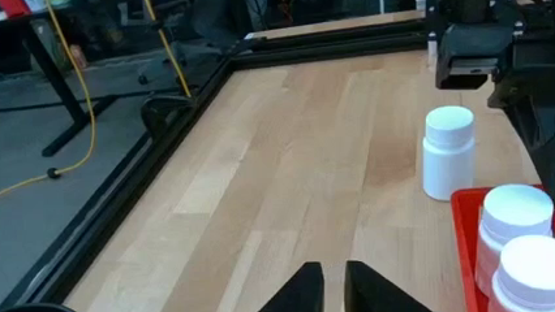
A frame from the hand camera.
In this wrist photo, which way must the white pill bottle at (447, 141) be shifted sideways to sit at the horizontal centre?

Left.

Given a 2.4cm finger opening, is the white pill bottle at (447, 141) narrow enough? (Y/N)

N.

